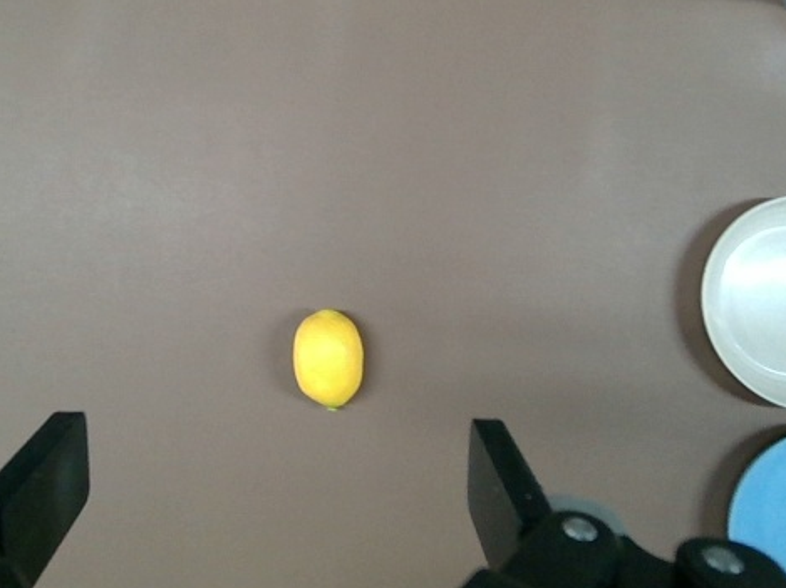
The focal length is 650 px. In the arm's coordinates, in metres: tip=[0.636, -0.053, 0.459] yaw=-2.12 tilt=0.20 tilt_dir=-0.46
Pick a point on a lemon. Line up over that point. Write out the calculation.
Lemon: at (329, 355)
Spot straight below the gripper: (319, 327)
Error right in the picture ≈ 0.009 m
Error up in the picture ≈ -0.024 m
Picture right, in the arm's axes = (cos(yaw), sin(yaw)) = (cos(-2.12), sin(-2.12)) = (-0.522, -0.853)
Picture up, in the arm's axes = (-sin(yaw), cos(yaw)) = (0.853, -0.522)
Move = error right · picture right + error up · picture up = 0.009 · (-0.522, -0.853) + (-0.024) · (0.853, -0.522) = (-0.025, 0.005) m
New position = tip + move = (0.636, -0.053) + (-0.025, 0.005) = (0.611, -0.048) m
Length of the move = √((-0.025)² + 0.005²) = 0.025 m
Lined up to begin with (within 0.02 m)? 0.025 ≥ 0.02, so no
